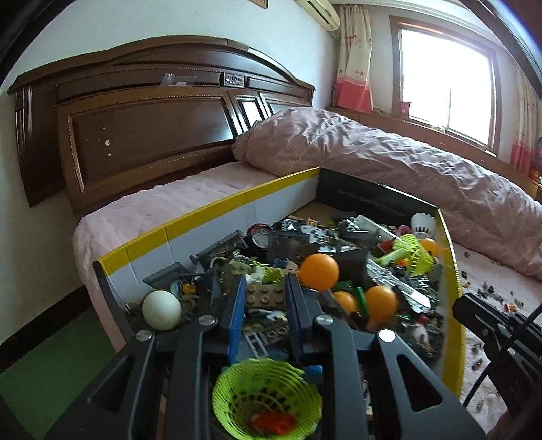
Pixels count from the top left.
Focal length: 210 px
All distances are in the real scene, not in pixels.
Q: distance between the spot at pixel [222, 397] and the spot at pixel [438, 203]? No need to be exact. Around 0.61m, point to point.
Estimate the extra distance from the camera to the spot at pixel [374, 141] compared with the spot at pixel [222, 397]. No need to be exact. I'd say 0.52m.
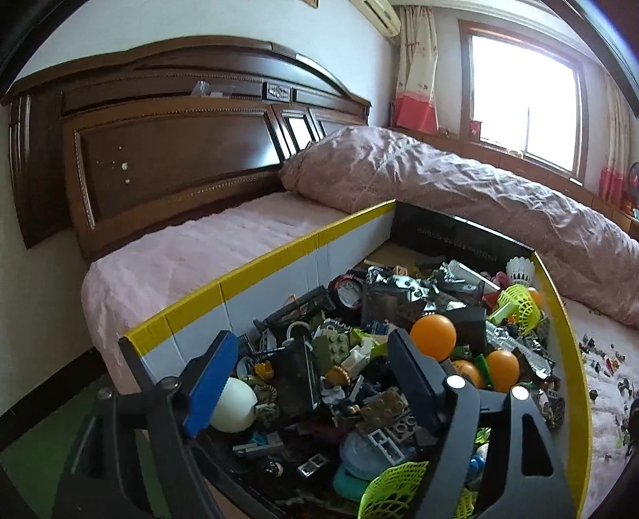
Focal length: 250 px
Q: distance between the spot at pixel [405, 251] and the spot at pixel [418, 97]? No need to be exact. Around 2.24m, point to point.
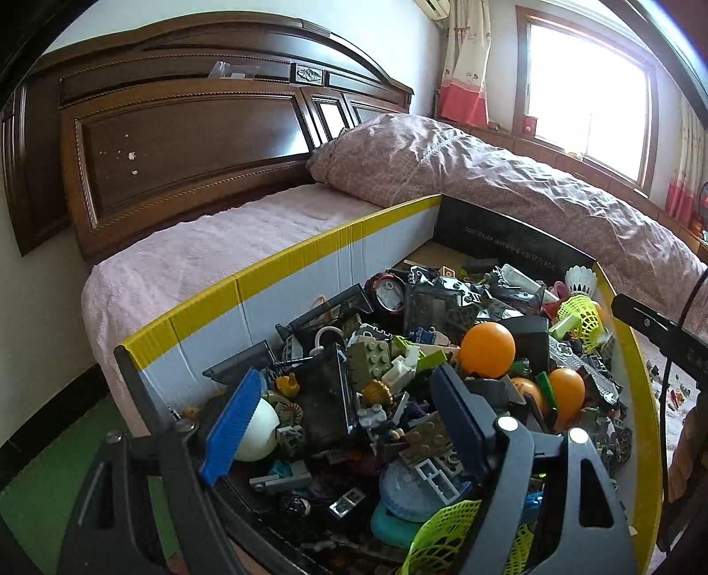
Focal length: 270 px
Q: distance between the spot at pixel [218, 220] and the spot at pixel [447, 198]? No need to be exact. Around 0.43m, point to point.
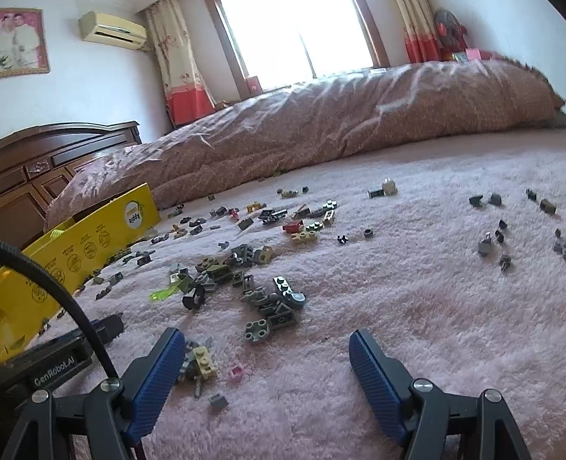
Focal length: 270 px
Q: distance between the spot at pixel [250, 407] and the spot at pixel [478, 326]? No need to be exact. Around 0.12m, point to point.
